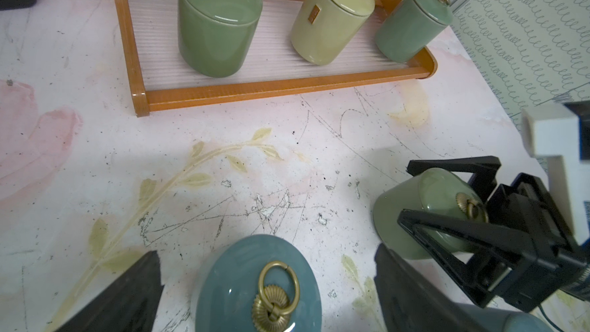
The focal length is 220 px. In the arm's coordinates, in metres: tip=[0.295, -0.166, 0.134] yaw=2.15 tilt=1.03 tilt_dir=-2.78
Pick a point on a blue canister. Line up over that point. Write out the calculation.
Blue canister: pixel (255, 295)
Spot straight below the gripper: (248, 266)
Offset right in the picture ≈ 0.003 m
Offset up in the picture ≈ -0.013 m
Picture right, in the arm's axes = (cos(yaw), sin(yaw)) = (cos(2.15), sin(2.15)) = (-0.547, 0.837)
Picture up, in the arm's axes = (-sin(yaw), cos(yaw)) = (-0.837, -0.547)
Move = offset right × picture right + offset up × picture up = 0.003 × (-0.547, 0.837) + (-0.013) × (-0.837, -0.547) = (0.009, 0.010) m
New position = tip + move = (0.295, -0.166) + (0.009, 0.010) = (0.304, -0.156) m
Distance to move = √(0.009² + 0.010²) = 0.013 m
Lined up before moving (within 0.02 m)? 0.013 < 0.02, so yes
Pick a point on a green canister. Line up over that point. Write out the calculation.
Green canister: pixel (423, 15)
Spot straight below the gripper: (248, 266)
Offset right in the picture ≈ 0.247 m
Offset up in the picture ≈ 0.310 m
Picture right, in the arm's axes = (cos(yaw), sin(yaw)) = (cos(2.15), sin(2.15)) = (-0.547, 0.837)
Picture up, in the arm's axes = (-sin(yaw), cos(yaw)) = (-0.837, -0.547)
Move = offset right × picture right + offset up × picture up = 0.247 × (-0.547, 0.837) + 0.310 × (-0.837, -0.547) = (-0.395, 0.037) m
New position = tip + move = (0.295, -0.166) + (-0.395, 0.037) = (-0.100, -0.129) m
Distance to move = √((-0.395)² + 0.037²) = 0.397 m
Lined up before moving (within 0.02 m)? 0.397 ≥ 0.02, so no
